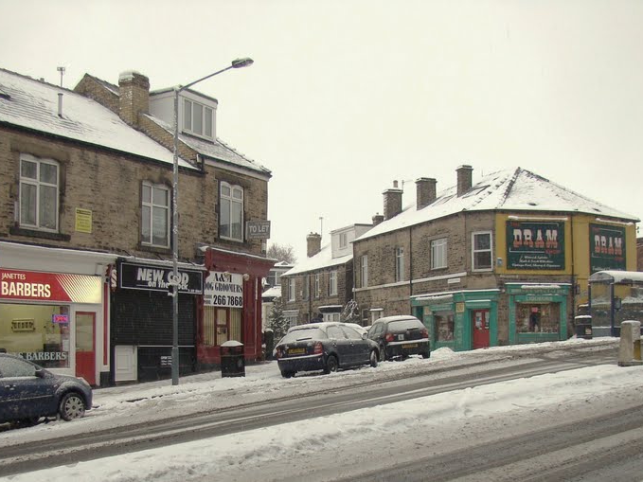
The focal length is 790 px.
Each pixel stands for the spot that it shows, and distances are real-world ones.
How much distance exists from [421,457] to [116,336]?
16090mm

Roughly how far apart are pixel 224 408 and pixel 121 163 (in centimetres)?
1108

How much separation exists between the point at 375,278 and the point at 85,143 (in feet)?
95.3

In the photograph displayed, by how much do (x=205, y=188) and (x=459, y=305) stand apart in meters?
18.5

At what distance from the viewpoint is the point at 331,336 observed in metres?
23.8

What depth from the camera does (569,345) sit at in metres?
30.5

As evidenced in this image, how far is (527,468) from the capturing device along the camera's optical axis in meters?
9.31

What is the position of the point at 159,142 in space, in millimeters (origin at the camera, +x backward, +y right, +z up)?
(-28238, -5816, 3536)

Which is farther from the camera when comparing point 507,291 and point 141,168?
point 507,291

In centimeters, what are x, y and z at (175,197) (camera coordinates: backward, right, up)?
(-2267, -420, 125)

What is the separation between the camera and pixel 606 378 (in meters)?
16.7

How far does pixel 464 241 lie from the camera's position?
41.5m

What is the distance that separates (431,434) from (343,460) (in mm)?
2168

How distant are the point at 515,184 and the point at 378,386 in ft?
90.2

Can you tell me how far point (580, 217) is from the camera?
41.3 meters

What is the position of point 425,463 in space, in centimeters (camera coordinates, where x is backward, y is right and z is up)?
(-972, 127, -272)

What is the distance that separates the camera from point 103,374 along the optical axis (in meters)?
23.6

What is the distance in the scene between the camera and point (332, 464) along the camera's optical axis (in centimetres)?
974

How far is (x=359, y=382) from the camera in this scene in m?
20.4

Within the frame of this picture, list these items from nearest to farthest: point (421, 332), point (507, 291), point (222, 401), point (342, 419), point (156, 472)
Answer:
point (156, 472) < point (342, 419) < point (222, 401) < point (421, 332) < point (507, 291)

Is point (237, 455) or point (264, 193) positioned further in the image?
point (264, 193)

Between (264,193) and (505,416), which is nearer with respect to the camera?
(505,416)

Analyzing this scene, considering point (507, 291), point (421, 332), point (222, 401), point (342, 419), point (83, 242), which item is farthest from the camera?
point (507, 291)
